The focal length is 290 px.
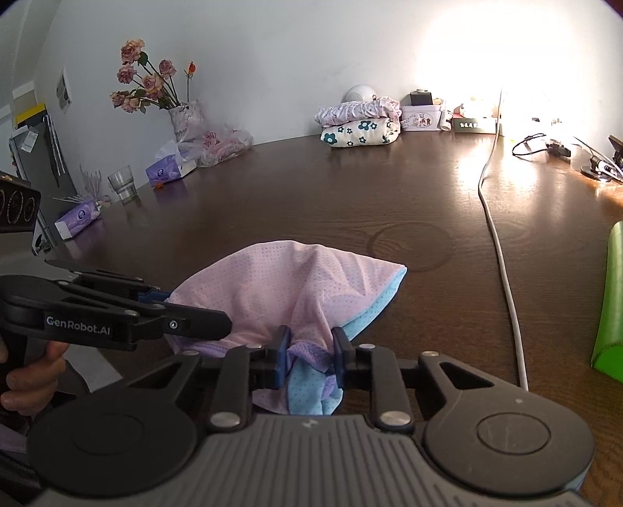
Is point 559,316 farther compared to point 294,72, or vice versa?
point 294,72

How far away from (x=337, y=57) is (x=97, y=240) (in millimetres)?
764

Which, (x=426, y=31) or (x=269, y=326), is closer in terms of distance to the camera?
(x=269, y=326)

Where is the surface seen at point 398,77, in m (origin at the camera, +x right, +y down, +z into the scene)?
(0.221, -0.486, 0.617)

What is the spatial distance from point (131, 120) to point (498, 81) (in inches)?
66.08

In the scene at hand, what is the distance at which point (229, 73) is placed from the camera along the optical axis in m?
0.814

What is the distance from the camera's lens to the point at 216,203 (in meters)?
0.466

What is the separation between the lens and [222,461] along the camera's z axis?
0.042 m

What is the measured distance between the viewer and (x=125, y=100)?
81.2cm

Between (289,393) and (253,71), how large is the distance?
3.161ft

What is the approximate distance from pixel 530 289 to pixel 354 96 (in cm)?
66.2

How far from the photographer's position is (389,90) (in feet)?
2.130

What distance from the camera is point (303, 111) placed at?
0.802 meters

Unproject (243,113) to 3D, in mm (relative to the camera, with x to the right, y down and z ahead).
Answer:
(-236, -526, 889)

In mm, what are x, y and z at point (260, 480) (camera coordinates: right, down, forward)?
(-9, 35, 39)

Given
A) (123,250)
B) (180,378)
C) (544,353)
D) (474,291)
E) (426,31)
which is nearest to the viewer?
(180,378)

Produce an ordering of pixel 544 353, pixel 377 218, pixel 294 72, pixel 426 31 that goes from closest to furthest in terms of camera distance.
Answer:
pixel 544 353 → pixel 377 218 → pixel 426 31 → pixel 294 72

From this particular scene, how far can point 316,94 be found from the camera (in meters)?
0.748

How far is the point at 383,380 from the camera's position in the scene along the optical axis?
7.5 centimetres

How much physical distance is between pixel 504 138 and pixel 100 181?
250.9 cm

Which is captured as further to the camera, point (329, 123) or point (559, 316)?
point (329, 123)

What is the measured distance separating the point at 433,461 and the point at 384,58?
81.6 centimetres

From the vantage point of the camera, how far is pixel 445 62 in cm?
53.3
